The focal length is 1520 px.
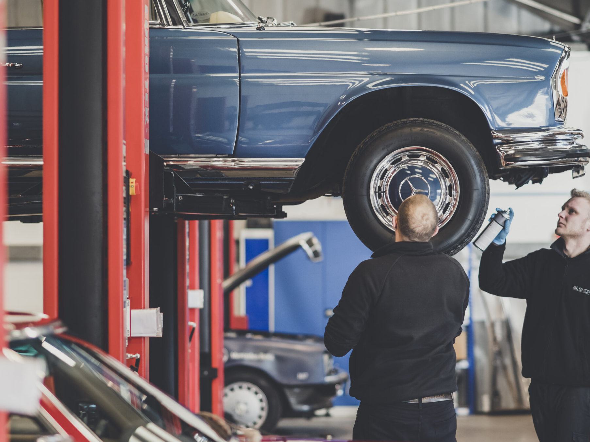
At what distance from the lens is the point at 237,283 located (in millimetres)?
17997

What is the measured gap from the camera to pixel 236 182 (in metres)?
7.99

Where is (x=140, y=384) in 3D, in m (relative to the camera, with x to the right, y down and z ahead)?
(-0.51, 0.54, 4.99)

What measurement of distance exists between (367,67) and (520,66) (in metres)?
0.80

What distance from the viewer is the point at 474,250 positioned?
2078 cm

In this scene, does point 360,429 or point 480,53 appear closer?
point 360,429

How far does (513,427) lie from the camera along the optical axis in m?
18.9

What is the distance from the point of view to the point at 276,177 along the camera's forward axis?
312 inches

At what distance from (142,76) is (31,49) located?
959 millimetres

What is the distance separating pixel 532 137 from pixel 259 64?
57.3 inches

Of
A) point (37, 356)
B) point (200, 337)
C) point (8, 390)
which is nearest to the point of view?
point (8, 390)

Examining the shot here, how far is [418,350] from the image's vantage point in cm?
639

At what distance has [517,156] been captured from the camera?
7.80m

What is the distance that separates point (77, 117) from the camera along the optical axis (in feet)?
20.4

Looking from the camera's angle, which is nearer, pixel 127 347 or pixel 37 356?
pixel 37 356

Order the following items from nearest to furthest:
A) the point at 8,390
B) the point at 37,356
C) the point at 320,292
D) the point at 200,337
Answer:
the point at 8,390 → the point at 37,356 → the point at 200,337 → the point at 320,292

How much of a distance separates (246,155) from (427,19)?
52.6ft

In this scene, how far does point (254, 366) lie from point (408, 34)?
8.96 metres

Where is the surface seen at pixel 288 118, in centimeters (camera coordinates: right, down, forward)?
(-3, -53, 786)

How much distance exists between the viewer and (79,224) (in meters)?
6.20

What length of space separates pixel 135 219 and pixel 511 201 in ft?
52.9

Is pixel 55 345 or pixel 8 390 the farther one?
pixel 55 345

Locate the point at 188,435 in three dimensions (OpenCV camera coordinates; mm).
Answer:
(-335, 676, 4784)
